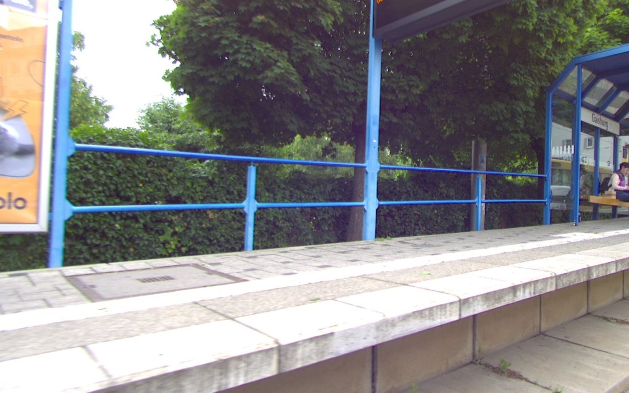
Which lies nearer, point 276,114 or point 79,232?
point 79,232

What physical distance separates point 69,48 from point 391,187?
7538mm

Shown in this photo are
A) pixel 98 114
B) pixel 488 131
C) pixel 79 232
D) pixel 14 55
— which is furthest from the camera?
pixel 98 114

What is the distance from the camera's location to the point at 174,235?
7.08 m

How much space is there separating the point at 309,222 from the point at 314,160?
4097 mm

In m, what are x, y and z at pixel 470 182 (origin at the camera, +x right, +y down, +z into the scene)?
(4.13, -0.35, 11.80)

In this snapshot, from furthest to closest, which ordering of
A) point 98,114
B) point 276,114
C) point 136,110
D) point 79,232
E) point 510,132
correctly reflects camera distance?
point 98,114 → point 136,110 → point 510,132 → point 276,114 → point 79,232

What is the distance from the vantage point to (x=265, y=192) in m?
7.93

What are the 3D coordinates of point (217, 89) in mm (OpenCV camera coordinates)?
(-1359, -1437, 6439)

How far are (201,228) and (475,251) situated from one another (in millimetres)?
4482

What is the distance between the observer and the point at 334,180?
9.38m

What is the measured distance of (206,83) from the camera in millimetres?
6365

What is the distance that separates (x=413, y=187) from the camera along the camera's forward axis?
10.6 meters

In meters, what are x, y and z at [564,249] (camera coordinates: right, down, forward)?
(2.43, 0.49, 4.31)

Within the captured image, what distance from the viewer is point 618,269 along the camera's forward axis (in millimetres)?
5684

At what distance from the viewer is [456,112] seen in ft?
28.6

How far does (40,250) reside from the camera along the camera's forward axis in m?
5.99

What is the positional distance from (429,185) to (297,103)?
483 centimetres

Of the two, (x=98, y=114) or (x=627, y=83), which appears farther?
(x=98, y=114)

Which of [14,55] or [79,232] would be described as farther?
[79,232]

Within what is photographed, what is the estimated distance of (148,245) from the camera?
22.1 ft

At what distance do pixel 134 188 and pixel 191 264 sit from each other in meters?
1.48

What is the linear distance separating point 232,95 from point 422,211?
5434 millimetres
